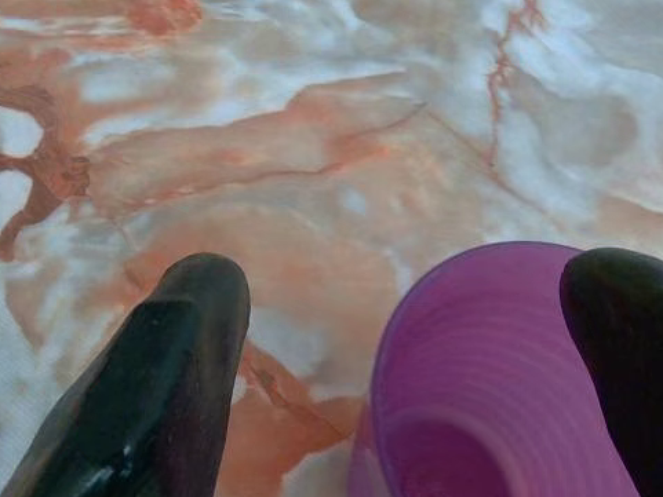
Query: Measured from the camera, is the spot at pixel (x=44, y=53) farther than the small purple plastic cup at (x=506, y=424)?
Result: yes
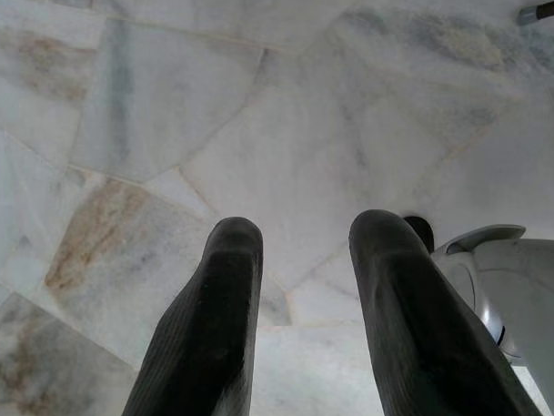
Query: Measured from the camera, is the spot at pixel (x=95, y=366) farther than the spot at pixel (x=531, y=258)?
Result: yes
